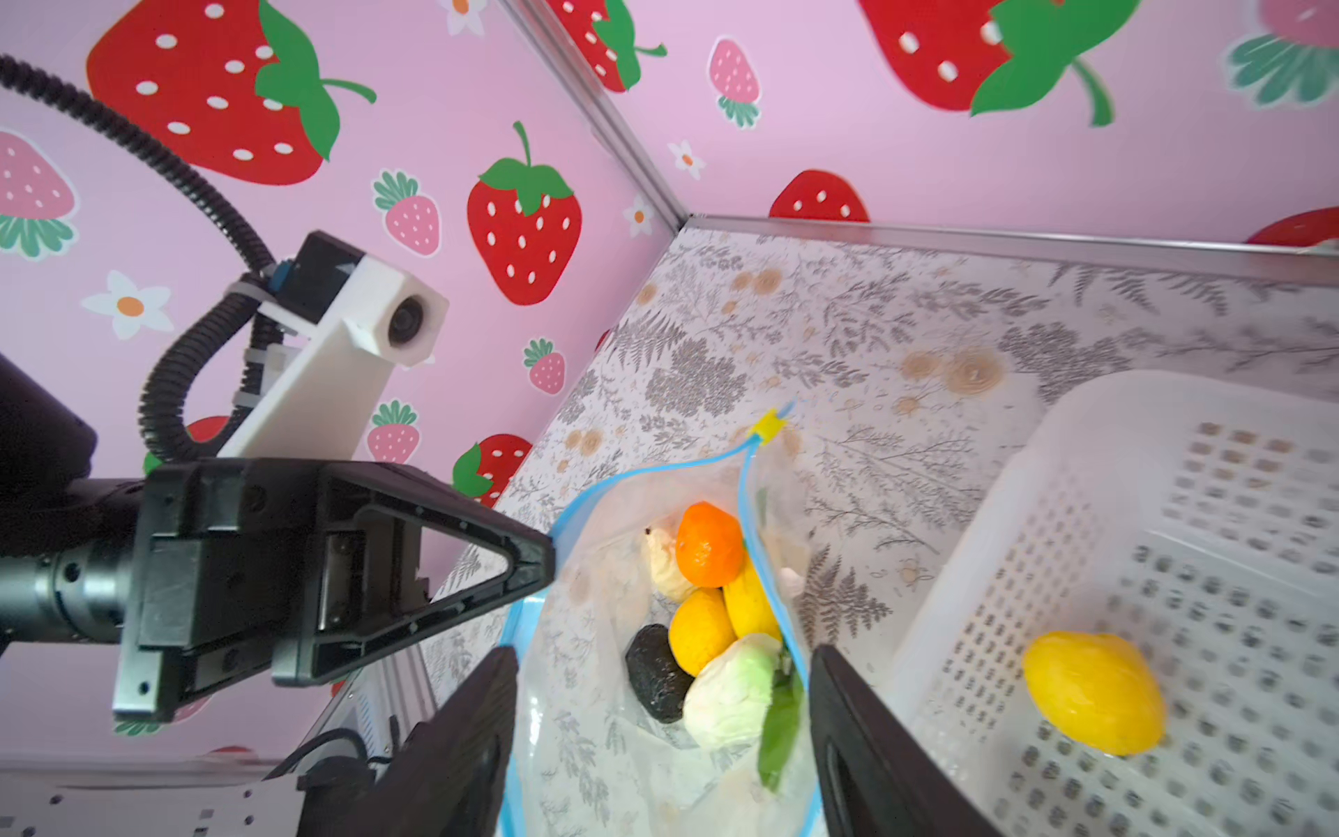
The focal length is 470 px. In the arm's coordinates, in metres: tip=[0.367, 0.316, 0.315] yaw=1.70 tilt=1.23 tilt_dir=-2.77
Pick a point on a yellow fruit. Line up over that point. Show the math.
Yellow fruit: at (1090, 678)
Where the gripper would land: (931, 768)
Offset right in the image ≈ 0.092 m
Offset up in the image ≈ 0.026 m
Image right, in the arm's axes = (cos(yaw), sin(yaw)) = (cos(1.70), sin(1.70)) = (-0.129, 0.992)
Image up, in the arm's axes = (-sin(yaw), cos(yaw)) = (-0.992, -0.129)
Move = offset right × image right + offset up × image up = 0.092 × (-0.129, 0.992) + 0.026 × (-0.992, -0.129) = (-0.038, 0.088) m
Goal = tip + move = (0.367, 0.316) + (-0.038, 0.088) = (0.329, 0.404) m
Length of the move = √((-0.038)² + 0.088²) = 0.096 m
Already lined up (within 0.02 m)? 0.096 ≥ 0.02, so no
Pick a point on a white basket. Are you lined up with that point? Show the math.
White basket: at (1155, 527)
Where the gripper would land: (931, 768)
Offset right in the image ≈ 0.159 m
Offset up in the image ≈ 0.099 m
Image right, in the arm's axes = (cos(yaw), sin(yaw)) = (cos(1.70), sin(1.70)) = (-0.129, 0.992)
Image up, in the arm's axes = (-sin(yaw), cos(yaw)) = (-0.992, -0.129)
Move = offset right × image right + offset up × image up = 0.159 × (-0.129, 0.992) + 0.099 × (-0.992, -0.129) = (-0.119, 0.145) m
Goal = tip + move = (0.367, 0.316) + (-0.119, 0.145) = (0.248, 0.461) m
Length of the move = √((-0.119)² + 0.145²) = 0.188 m
Lined up (within 0.02 m)? 0.188 ≥ 0.02, so no
